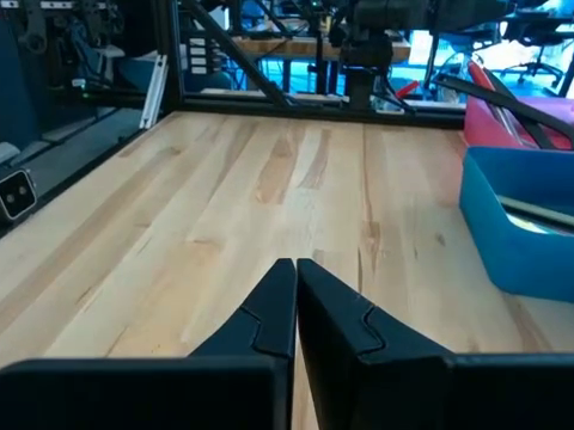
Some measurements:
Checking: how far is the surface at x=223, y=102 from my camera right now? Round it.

approximately 0.77 metres

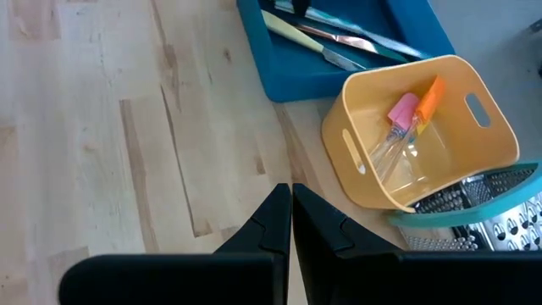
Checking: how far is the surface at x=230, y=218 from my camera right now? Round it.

approximately 0.28 metres

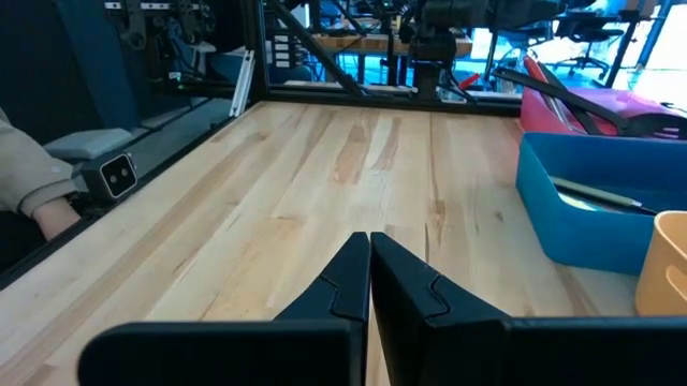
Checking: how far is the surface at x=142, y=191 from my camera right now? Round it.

approximately 0.45 metres

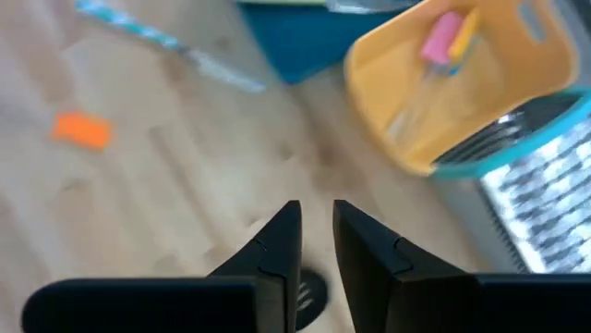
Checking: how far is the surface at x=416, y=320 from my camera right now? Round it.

approximately 0.05 metres

